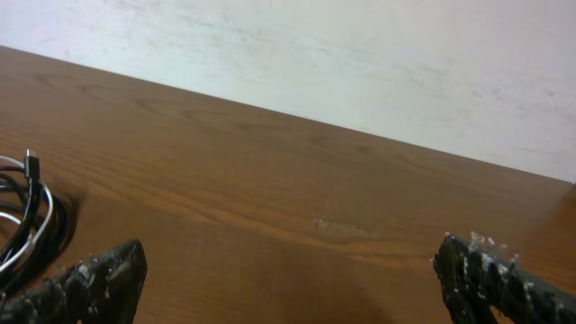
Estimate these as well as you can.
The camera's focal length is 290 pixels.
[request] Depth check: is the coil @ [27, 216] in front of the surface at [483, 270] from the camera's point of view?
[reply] No.
